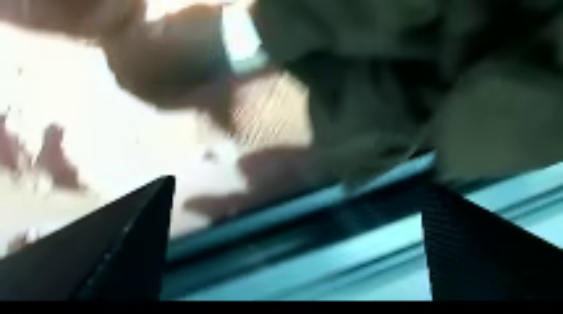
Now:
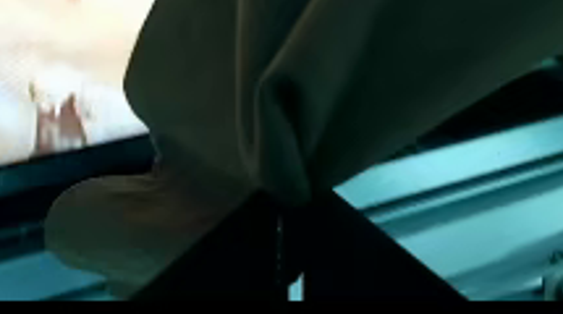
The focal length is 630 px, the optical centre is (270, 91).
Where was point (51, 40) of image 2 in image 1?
out of view
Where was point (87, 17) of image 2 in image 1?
out of view
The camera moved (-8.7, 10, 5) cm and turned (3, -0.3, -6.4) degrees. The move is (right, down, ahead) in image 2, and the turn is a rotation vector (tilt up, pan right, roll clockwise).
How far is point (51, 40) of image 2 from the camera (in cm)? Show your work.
In image 1: out of view, so can't triangulate
Depth by eye ≈ 24.8 cm
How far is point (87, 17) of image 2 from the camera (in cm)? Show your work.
In image 1: out of view, so can't triangulate
Depth by eye ≈ 25.0 cm
